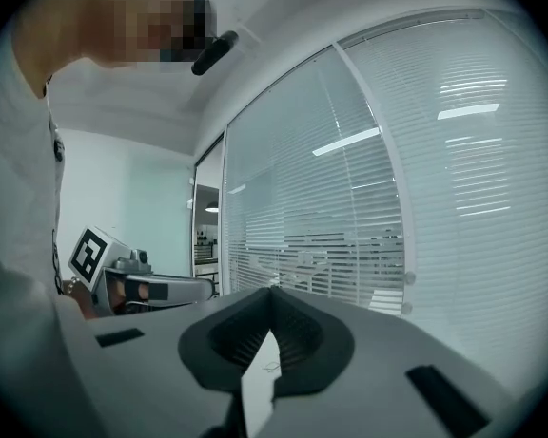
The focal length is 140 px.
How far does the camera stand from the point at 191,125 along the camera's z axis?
1770mm

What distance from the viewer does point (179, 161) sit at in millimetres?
1649

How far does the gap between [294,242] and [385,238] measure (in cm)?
35.6

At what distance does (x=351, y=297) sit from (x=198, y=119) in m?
2.75

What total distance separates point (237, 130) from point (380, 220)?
114.9cm

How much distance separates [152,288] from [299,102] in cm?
93.7

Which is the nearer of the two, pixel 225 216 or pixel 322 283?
pixel 322 283

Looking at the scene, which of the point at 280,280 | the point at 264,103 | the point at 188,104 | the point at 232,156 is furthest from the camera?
the point at 188,104

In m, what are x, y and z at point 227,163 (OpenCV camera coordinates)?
(-0.368, -0.444, 1.077)

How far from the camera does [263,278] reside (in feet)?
2.41

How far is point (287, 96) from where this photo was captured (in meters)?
0.71

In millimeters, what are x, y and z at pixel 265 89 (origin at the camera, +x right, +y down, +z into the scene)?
(-51, -958, 848)

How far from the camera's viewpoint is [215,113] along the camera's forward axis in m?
1.41

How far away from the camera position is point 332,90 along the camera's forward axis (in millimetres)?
526

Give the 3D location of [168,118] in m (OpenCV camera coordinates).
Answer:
(-1.493, -1.451, 1.509)

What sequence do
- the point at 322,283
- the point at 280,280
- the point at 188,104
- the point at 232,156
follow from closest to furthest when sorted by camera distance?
the point at 322,283
the point at 280,280
the point at 232,156
the point at 188,104

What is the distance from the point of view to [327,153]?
21.56 inches

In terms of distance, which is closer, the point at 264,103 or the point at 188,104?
the point at 264,103

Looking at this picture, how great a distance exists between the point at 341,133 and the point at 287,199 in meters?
0.37

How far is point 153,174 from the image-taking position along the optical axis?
1.42 meters

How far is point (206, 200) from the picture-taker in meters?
1.97

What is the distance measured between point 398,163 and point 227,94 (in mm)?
1765

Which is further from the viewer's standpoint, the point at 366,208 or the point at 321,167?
the point at 321,167
